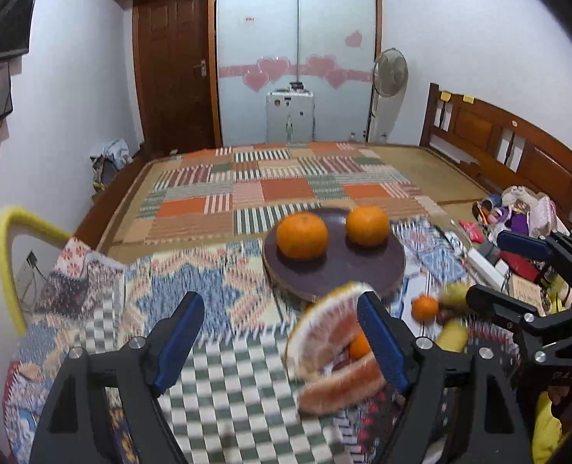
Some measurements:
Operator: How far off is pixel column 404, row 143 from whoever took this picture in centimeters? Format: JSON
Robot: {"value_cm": 175.3}
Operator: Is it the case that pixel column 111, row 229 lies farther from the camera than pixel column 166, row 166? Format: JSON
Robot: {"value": false}
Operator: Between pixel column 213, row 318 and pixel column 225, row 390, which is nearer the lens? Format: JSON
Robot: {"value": "pixel column 225, row 390"}
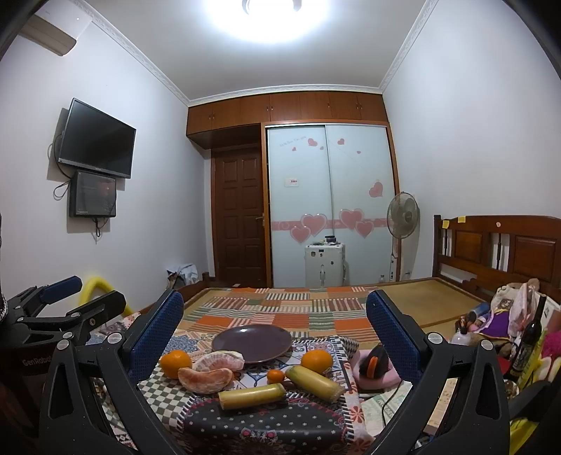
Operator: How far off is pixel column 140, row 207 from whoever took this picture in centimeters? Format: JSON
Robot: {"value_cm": 167.0}
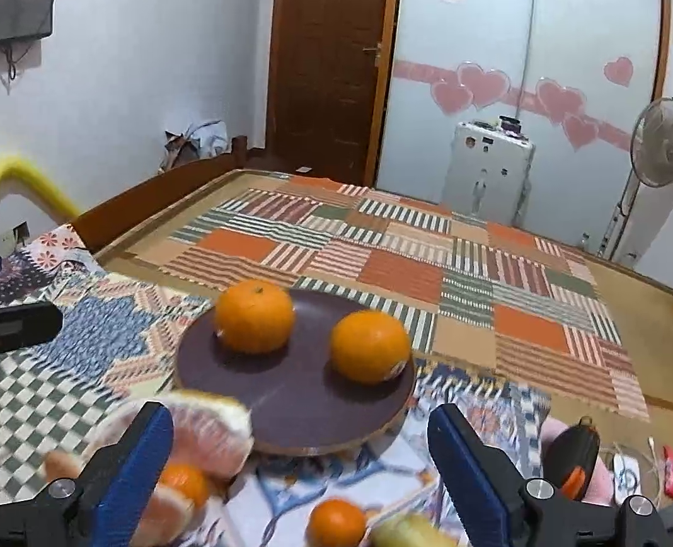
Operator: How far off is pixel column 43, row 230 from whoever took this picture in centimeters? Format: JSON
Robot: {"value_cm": 119.0}
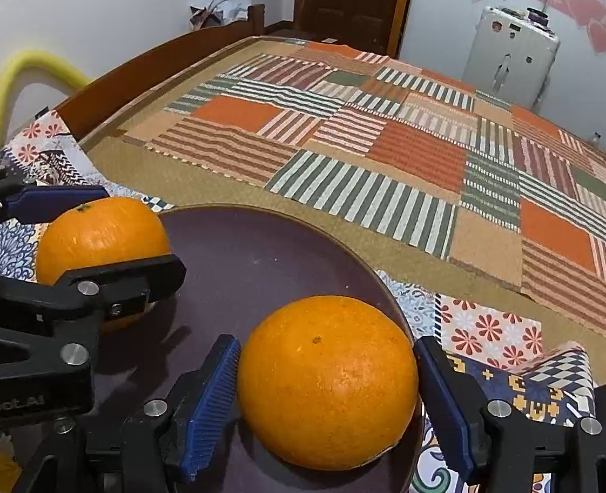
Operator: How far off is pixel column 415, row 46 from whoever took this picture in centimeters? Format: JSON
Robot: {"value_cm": 153.8}
